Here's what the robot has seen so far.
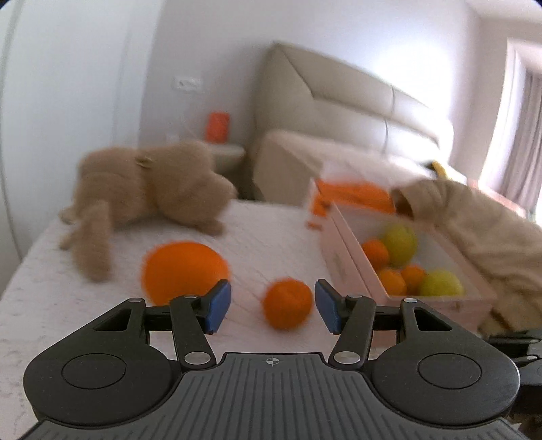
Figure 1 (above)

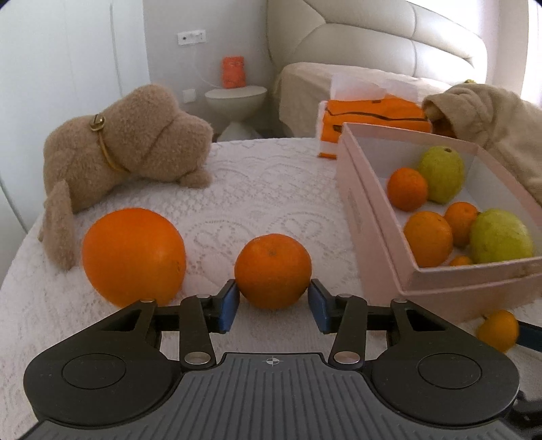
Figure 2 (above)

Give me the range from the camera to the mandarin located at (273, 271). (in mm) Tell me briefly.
Somewhere near 128 mm.
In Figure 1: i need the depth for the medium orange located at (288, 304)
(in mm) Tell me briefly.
About 210 mm.
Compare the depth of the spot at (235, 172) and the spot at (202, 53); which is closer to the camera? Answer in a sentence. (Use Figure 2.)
The nearer one is the spot at (235, 172).
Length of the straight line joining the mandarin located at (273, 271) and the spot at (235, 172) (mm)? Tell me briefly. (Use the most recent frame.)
Estimated: 192 mm.
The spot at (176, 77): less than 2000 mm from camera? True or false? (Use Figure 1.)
true
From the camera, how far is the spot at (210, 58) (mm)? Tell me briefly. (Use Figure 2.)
Somewhere near 1243 mm.
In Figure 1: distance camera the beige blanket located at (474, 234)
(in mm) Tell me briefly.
About 325 mm from the camera.
